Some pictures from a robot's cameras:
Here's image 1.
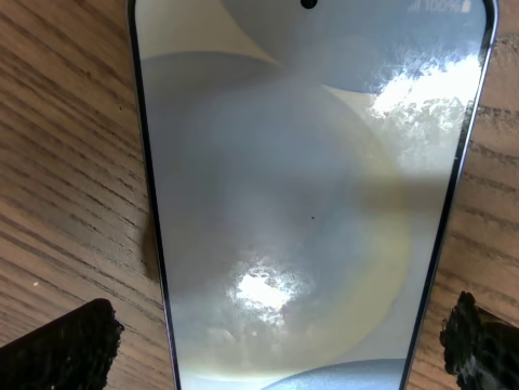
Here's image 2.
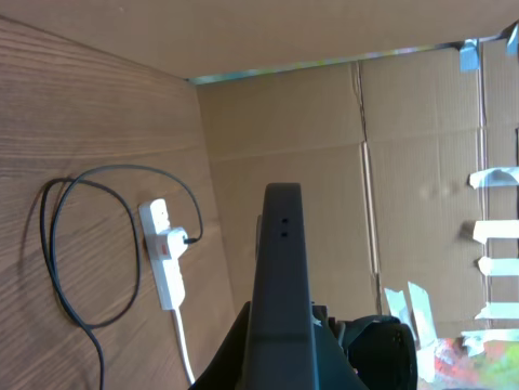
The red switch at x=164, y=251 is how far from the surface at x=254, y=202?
42.6 centimeters
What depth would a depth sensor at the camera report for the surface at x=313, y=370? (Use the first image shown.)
10.9 centimeters
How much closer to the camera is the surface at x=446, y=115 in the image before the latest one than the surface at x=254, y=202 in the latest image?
94.6 centimeters
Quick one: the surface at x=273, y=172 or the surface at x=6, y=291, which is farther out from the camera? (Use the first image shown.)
The surface at x=6, y=291
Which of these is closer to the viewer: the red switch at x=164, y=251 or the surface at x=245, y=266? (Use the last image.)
The red switch at x=164, y=251
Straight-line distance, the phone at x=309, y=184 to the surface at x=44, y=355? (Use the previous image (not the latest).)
6.6 centimeters
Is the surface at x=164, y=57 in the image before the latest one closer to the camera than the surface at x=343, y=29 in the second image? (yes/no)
Yes
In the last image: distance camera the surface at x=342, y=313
103.0 centimeters
